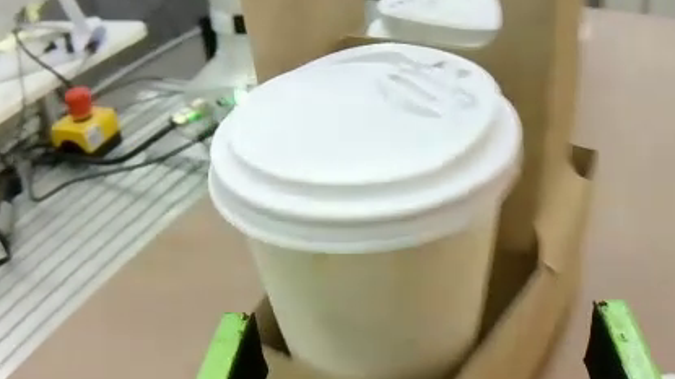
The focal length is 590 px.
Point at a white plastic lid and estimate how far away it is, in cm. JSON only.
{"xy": [378, 147], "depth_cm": 14.6}
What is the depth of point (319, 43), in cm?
22.2
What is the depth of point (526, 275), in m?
0.232
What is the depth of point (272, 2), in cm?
19.8
